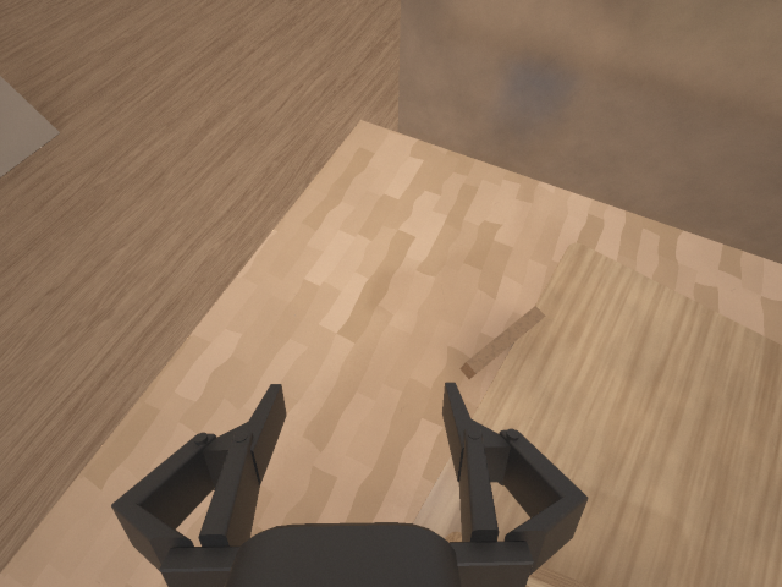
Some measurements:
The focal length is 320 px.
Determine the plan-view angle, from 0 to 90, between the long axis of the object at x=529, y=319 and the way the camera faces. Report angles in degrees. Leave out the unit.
53

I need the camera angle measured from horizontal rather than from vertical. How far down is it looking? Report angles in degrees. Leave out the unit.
65

